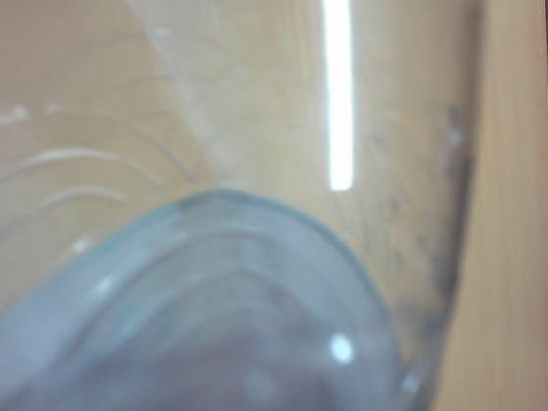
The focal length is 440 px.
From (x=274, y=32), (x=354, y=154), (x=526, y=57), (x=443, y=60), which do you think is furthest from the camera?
(x=526, y=57)

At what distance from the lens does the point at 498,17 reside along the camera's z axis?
441 millimetres

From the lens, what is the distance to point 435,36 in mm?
358

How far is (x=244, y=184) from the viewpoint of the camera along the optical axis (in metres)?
0.234

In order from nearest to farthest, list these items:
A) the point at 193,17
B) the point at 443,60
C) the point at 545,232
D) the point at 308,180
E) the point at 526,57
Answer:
the point at 193,17
the point at 308,180
the point at 443,60
the point at 526,57
the point at 545,232

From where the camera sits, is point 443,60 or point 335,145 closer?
point 335,145

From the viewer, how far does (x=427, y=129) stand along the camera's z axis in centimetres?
35.8

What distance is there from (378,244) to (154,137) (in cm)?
19.1

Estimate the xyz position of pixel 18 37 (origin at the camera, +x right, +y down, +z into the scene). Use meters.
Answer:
(-0.090, -0.059, 0.158)

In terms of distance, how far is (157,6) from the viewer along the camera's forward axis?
19.3cm

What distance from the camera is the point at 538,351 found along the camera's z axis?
0.615 metres

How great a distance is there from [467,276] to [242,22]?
13.14 inches

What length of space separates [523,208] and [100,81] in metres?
0.508

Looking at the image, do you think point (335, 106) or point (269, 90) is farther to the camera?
point (335, 106)

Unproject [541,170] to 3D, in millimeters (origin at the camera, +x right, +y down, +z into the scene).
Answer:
(338, -44, 563)

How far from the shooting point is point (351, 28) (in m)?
0.285

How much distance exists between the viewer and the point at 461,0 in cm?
38.4

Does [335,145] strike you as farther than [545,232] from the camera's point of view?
No

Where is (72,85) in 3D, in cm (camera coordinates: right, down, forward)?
(-7.7, -4.6, 17.0)

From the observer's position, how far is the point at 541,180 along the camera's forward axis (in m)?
0.566

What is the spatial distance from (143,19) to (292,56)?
0.090m

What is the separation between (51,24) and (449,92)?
318 millimetres

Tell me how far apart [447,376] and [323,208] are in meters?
0.251
